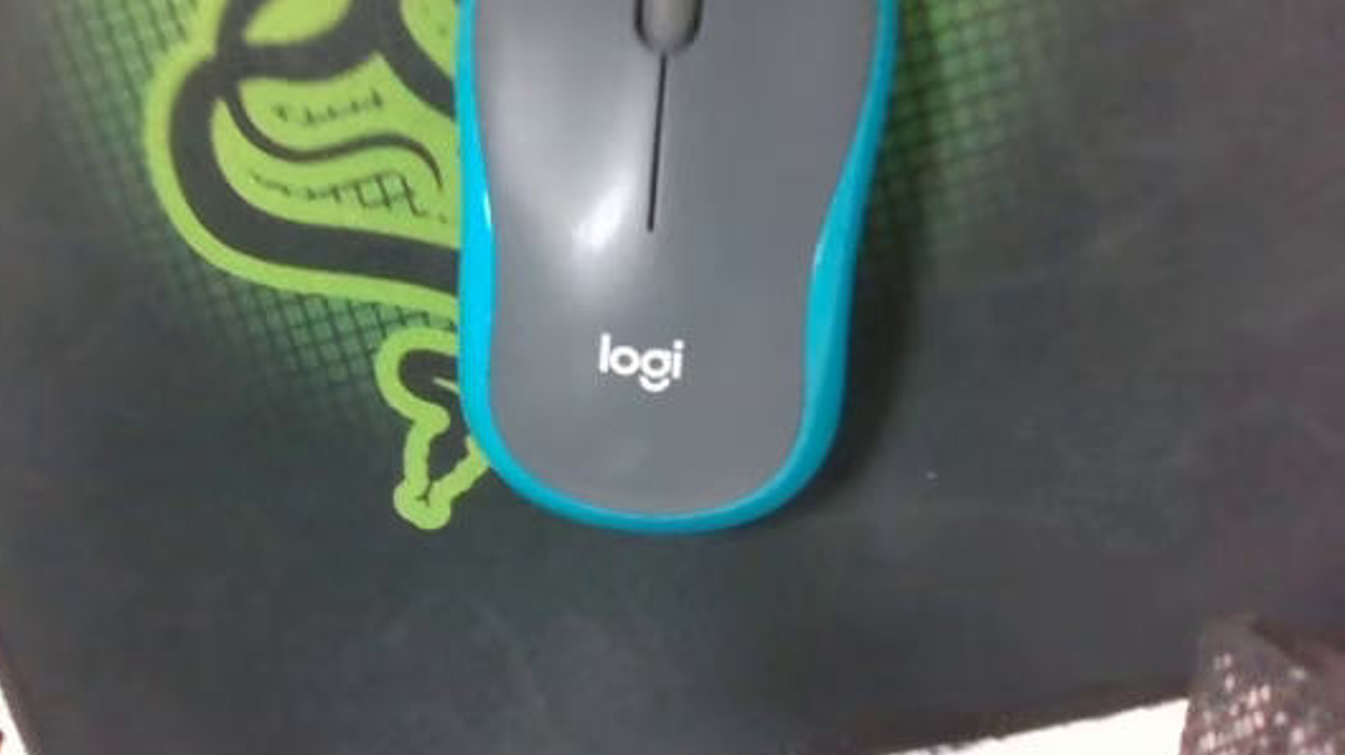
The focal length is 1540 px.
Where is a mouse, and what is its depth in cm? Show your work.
Location: (675, 59)
Opposite edges: (461, 185), (870, 185)
Size in pixels = 870 - 461 = 409 px
Real size ≈ 5.4 cm
Distance = focal length · real size / size in pixels = 1540 · 5.4 / 409 = 20.3 cm
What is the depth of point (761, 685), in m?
0.252
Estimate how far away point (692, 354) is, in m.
0.201
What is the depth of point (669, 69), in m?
0.198
